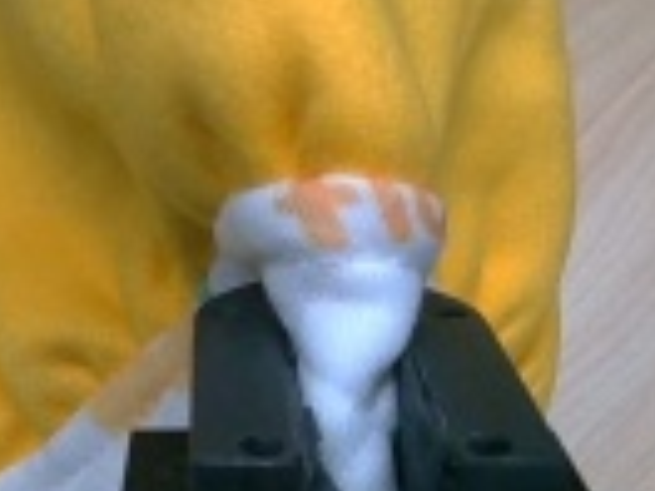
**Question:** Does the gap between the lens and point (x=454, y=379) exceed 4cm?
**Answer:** Yes.

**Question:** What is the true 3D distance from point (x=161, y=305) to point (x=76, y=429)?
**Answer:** About 1.7cm.

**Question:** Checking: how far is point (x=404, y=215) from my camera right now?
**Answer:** About 9.4cm.

